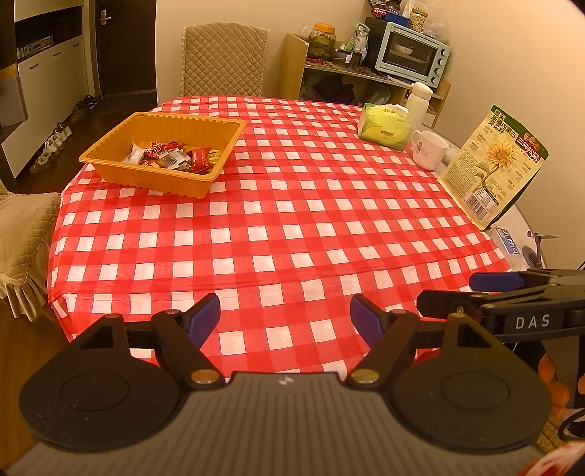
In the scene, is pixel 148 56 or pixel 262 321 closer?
pixel 262 321

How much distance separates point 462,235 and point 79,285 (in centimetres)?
68.0

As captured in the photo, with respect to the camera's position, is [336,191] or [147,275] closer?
[147,275]

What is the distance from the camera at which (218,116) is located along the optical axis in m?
0.662

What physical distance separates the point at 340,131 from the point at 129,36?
9.649 feet

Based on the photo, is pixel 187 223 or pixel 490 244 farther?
pixel 490 244

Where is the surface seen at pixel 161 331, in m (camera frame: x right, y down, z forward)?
(-0.042, 0.034, 0.081)

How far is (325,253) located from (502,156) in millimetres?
482

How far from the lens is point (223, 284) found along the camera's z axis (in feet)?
1.093

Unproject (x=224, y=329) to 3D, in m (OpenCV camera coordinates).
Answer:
(-0.071, 0.114, 0.297)

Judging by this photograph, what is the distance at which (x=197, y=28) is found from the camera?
0.974 metres

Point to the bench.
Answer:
(293, 226)

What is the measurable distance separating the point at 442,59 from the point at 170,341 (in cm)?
173.6

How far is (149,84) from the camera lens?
2.522m

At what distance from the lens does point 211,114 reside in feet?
2.174

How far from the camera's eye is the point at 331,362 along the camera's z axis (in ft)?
0.939

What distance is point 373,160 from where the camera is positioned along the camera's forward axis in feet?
2.023

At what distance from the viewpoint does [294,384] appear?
0.189ft
